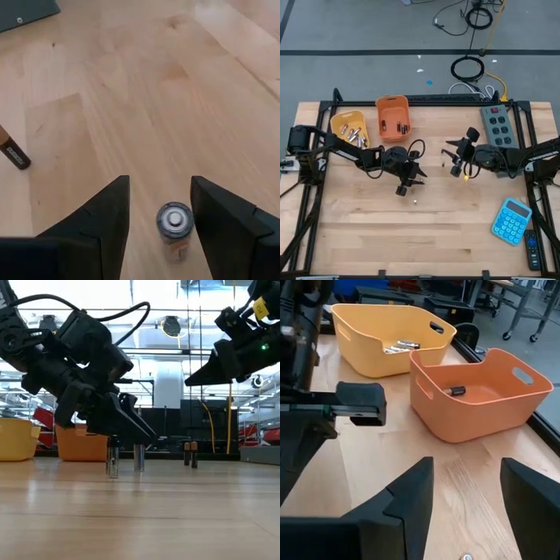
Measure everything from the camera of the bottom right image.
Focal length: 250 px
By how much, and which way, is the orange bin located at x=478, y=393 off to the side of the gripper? Looks like 5.1 centimeters right.
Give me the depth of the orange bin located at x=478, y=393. 47.0 centimeters from the camera.
